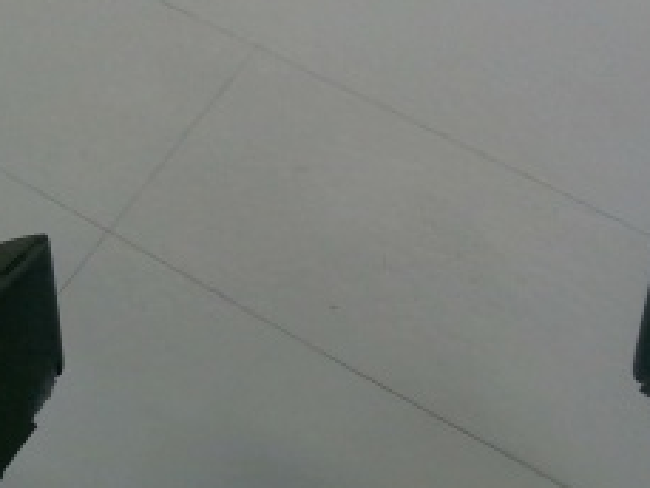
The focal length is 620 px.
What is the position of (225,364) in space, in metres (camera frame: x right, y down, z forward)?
(-0.029, 0.035, 0.180)

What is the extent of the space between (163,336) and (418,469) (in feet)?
0.27

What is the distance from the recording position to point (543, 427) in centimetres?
18.6

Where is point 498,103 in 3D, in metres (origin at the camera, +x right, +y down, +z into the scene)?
(0.065, -0.053, 0.237)

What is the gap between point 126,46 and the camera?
0.23 m

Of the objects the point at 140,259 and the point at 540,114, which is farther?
the point at 540,114

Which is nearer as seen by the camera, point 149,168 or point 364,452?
point 364,452

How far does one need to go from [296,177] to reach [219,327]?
2.31 inches

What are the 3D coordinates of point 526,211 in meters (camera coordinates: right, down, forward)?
(0.069, -0.011, 0.218)

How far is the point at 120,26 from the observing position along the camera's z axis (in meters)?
0.23

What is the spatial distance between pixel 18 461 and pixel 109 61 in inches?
5.49

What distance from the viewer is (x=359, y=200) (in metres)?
0.21

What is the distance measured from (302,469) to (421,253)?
7.8 centimetres

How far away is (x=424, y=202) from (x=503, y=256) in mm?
32

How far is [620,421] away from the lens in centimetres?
19.0

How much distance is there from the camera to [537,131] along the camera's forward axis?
0.767 feet

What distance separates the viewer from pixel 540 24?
0.848 feet

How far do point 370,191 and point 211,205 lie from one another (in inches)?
2.13

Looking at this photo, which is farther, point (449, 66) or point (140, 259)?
point (449, 66)

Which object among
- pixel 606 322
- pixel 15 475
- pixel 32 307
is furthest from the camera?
pixel 606 322

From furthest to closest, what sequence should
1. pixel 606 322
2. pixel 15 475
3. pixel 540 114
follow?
pixel 540 114 → pixel 606 322 → pixel 15 475

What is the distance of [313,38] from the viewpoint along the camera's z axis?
239mm

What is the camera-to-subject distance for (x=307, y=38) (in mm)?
238
